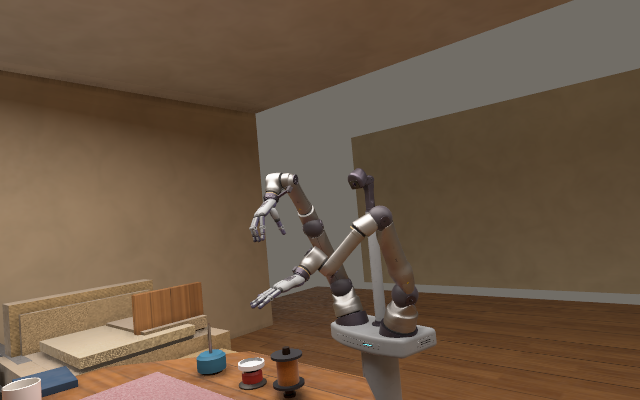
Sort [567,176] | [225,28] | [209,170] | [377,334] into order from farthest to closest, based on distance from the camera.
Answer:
[567,176] → [209,170] → [225,28] → [377,334]

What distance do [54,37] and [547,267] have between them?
6.342m

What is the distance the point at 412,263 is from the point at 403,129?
2.403 meters

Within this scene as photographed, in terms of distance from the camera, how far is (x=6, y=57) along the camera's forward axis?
3.182m

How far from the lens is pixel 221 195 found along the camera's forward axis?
194.17 inches

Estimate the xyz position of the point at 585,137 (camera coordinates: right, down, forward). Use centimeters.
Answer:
(360.1, -84.8, 558.5)

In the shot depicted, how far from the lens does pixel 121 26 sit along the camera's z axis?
286.5cm

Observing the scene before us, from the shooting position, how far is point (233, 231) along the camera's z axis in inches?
197.41

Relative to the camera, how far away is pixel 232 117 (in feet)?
16.953

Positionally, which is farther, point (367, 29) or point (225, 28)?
point (367, 29)

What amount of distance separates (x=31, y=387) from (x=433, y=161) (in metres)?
6.534

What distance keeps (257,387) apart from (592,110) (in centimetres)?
596.1

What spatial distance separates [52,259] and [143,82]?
5.914ft

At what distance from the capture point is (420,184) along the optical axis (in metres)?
7.201

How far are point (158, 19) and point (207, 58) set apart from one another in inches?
28.97

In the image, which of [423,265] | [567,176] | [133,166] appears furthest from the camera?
[423,265]

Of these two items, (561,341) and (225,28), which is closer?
(225,28)

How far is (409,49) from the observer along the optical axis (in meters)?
3.735

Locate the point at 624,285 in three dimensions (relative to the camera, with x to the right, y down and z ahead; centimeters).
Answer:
(395.4, 111.0, 534.7)

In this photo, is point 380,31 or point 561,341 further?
point 561,341

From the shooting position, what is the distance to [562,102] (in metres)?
5.752

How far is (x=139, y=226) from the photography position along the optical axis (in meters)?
4.150

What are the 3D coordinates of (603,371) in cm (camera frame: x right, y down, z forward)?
(212.3, 128.4, 308.3)
